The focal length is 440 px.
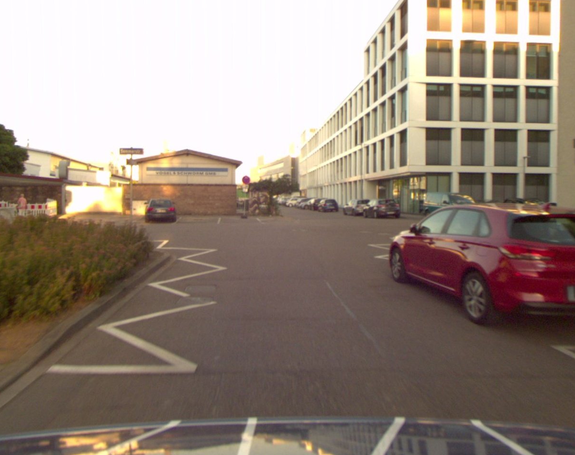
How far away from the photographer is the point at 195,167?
3141 cm

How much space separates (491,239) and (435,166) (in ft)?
101

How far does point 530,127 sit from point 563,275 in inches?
1383

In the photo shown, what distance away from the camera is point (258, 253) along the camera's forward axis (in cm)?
1284

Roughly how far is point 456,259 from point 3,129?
3580cm

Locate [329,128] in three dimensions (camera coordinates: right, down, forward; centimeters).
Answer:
(632, -1622, 7060)

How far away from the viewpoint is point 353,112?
2052 inches

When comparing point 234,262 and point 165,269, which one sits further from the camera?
point 234,262

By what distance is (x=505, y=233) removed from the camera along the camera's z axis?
5.30 metres

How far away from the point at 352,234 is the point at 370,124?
27039 millimetres

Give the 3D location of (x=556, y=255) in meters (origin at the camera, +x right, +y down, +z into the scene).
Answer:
(2.88, 0.28, 5.03)

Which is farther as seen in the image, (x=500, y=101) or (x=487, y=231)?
(x=500, y=101)

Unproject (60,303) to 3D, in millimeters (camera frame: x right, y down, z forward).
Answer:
(-2872, 940, 5308)

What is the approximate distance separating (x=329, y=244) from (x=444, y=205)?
51.6 ft

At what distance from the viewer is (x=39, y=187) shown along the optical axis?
95.3ft

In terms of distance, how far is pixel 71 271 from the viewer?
5811mm

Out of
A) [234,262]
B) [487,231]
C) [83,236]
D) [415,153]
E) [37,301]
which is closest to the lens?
[37,301]

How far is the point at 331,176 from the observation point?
225 ft

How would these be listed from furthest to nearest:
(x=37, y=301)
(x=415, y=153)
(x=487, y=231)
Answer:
(x=415, y=153)
(x=487, y=231)
(x=37, y=301)

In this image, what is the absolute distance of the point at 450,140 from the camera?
34530 millimetres

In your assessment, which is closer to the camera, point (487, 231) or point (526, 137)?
point (487, 231)

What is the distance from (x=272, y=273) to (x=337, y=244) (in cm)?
660

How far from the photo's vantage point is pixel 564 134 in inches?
626
